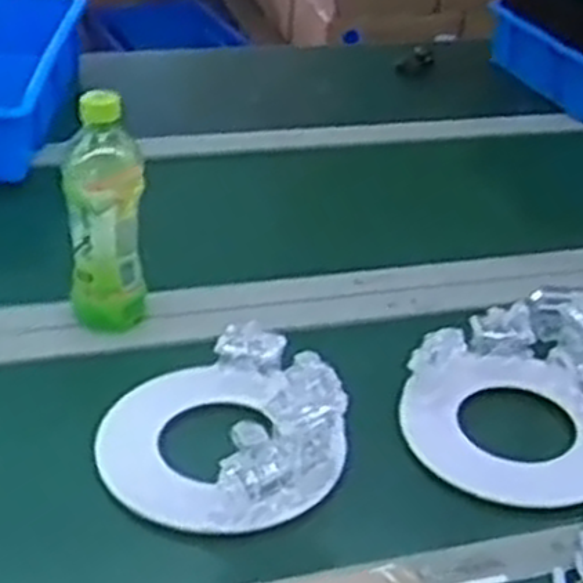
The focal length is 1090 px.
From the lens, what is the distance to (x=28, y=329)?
102.1 cm

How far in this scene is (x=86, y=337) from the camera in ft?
3.273

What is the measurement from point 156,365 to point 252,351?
0.356 feet

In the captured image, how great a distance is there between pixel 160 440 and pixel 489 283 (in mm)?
387

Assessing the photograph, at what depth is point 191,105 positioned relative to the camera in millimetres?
1820

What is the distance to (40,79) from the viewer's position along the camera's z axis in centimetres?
133.4

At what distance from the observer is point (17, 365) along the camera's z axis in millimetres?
994

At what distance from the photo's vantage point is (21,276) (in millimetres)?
1331

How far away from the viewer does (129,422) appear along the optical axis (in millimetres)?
875

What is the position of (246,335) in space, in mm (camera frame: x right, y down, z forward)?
(-38, 38, 943)

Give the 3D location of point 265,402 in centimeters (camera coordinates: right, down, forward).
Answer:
(-2.2, 9.5, 93.5)

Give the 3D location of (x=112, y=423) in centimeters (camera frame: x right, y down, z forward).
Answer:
(-14.2, 10.5, 87.4)

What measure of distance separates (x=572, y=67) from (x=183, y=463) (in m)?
0.896

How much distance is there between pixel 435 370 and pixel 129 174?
0.324 meters

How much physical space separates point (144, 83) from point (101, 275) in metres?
0.907

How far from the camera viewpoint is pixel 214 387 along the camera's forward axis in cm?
92.4

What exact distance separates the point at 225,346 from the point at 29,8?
2.188 feet

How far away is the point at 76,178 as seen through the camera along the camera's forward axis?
960 millimetres
